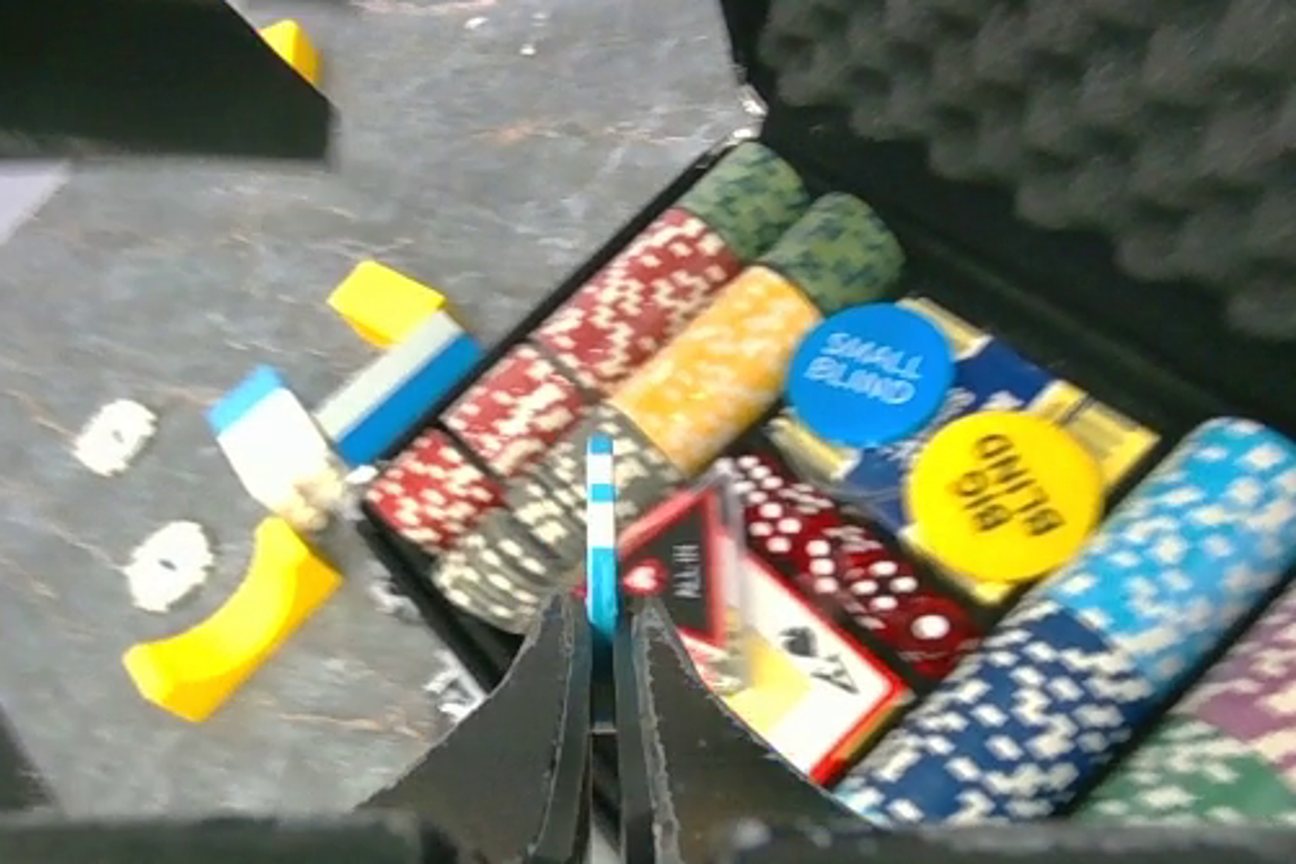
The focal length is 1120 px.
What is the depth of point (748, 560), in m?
0.329
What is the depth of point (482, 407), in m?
0.373
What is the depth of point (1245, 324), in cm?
29.4
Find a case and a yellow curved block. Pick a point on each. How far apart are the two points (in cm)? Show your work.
Case: at (1266, 122), depth ~ 25.3 cm
Yellow curved block: at (200, 663), depth ~ 40.5 cm
Difference in the image plane ~ 33.4 cm
Depth difference = 40.5 - 25.3 = 15.2 cm
Total distance = sqrt(difference in the image plane**2 + depth difference**2) = sqrt(33.4**2 + 15.2**2) = 36.7 cm
